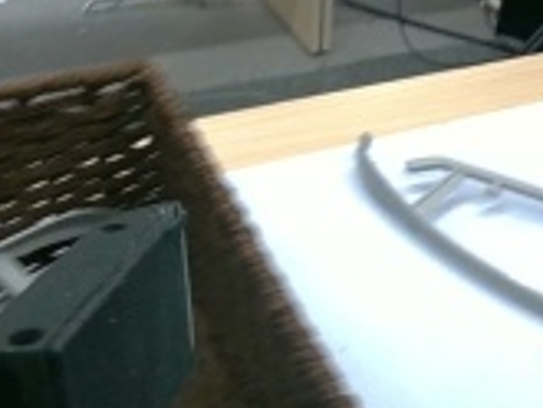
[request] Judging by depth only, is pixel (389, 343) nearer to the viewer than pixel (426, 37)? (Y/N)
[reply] Y
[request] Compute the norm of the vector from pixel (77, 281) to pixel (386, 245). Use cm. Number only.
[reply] 35.1
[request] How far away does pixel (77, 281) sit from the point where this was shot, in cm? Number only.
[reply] 8.1
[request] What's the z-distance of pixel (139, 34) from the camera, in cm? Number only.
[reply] 195.2
